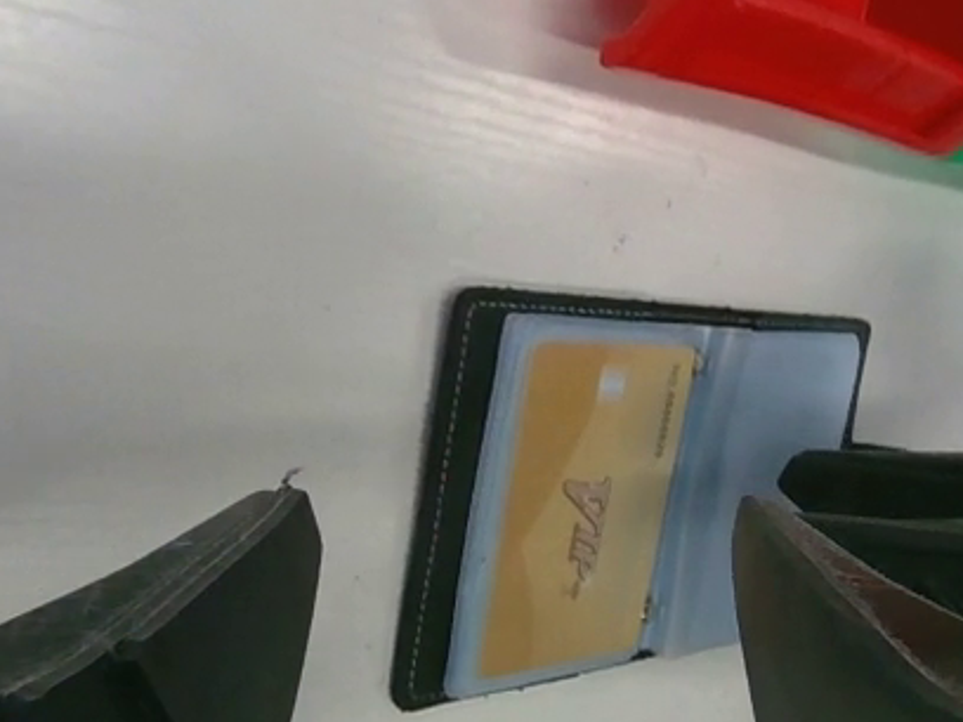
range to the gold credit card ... 253 millimetres
